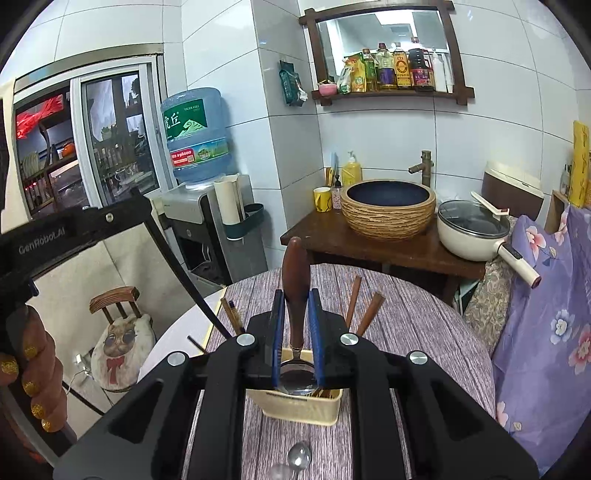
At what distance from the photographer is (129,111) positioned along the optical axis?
0.735 metres

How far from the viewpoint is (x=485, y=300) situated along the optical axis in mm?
550

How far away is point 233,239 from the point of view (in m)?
0.858

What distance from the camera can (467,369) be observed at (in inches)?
11.95

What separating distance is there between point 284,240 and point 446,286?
0.657m

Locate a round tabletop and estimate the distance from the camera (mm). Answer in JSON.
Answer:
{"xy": [406, 325], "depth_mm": 452}

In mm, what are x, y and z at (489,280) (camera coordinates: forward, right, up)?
(538, 636, -140)

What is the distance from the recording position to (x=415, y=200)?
84.7cm

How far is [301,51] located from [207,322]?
122.6 cm

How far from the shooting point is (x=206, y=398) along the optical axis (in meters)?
0.046

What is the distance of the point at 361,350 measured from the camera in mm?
67

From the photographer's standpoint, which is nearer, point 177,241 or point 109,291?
point 109,291

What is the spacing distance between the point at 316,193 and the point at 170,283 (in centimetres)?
87.1

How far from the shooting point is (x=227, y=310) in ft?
0.925

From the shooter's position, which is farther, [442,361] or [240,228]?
[240,228]

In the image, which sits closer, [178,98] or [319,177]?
[178,98]

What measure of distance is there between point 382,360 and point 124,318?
3.355 ft

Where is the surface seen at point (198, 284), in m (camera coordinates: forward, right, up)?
(1.069, -0.496, -0.235)

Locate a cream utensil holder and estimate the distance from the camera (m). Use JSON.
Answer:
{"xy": [301, 404], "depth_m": 0.240}

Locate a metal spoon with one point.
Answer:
(299, 456)
